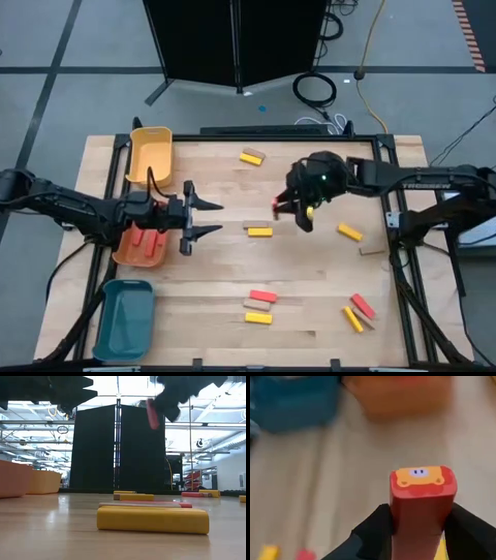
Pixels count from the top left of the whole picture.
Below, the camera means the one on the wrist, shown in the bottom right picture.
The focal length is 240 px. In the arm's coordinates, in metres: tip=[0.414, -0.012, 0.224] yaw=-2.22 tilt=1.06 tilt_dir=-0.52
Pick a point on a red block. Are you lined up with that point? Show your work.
Red block: pixel (423, 516)
Where the gripper would land, going straight down: (417, 514)
Gap right in the image ≈ 0.004 m
Gap up in the image ≈ -0.010 m
Image right, in the arm's axes = (cos(yaw), sin(yaw)) = (cos(-2.22), sin(-2.22)) = (-0.605, -0.797)
Image up, in the arm's axes = (-sin(yaw), cos(yaw)) = (0.797, -0.605)
Move = gap right · image right + gap up · image up = 0.004 · (-0.605, -0.797) + (-0.010) · (0.797, -0.605) = (-0.010, 0.003) m
Target = tip + move = (0.414, -0.012) + (-0.010, 0.003) = (0.404, -0.009) m
Distance to move = √((-0.010)² + 0.003²) = 0.010 m
Lined up (within 0.02 m)? 0.010 < 0.02, so yes
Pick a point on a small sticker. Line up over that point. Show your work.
Small sticker: pixel (420, 478)
Where the gripper would land, going straight down: (417, 514)
Gap right in the image ≈ 0.005 m
Gap up in the image ≈ 0.000 m
Image right, in the arm's axes = (cos(yaw), sin(yaw)) = (cos(-2.22), sin(-2.22)) = (-0.605, -0.797)
Image up, in the arm's axes = (-sin(yaw), cos(yaw)) = (0.797, -0.605)
Move = gap right · image right + gap up · image up = 0.005 · (-0.605, -0.797) + 0.000 · (0.797, -0.605) = (-0.003, -0.004) m
Target = tip + move = (0.414, -0.012) + (-0.003, -0.004) = (0.411, -0.016) m
Distance to move = √((-0.003)² + (-0.004)²) = 0.005 m
Already lined up (within 0.02 m)? 0.005 < 0.02, so yes
